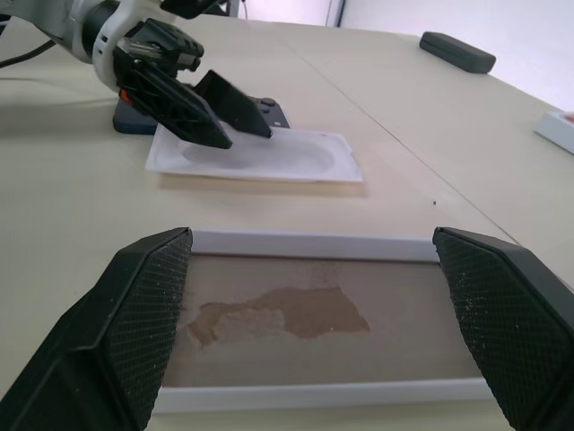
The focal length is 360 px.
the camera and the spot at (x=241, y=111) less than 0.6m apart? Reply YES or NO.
YES

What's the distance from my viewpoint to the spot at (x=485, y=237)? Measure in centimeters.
8.6cm

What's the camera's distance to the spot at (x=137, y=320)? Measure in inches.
2.6in

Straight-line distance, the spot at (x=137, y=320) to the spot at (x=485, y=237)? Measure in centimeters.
8.0cm

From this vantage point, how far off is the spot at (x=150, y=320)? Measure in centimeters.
7.0cm

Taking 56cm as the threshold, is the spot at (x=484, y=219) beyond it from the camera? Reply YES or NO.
NO

